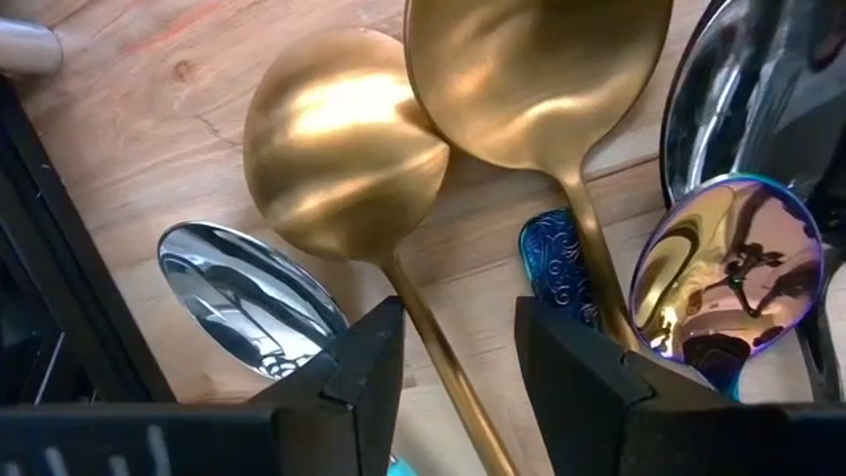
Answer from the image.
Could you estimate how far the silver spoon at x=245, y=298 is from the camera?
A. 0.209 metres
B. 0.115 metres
B
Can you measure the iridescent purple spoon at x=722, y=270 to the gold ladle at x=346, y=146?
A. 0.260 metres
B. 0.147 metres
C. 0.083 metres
C
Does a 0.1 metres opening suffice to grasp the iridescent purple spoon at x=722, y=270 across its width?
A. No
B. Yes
B
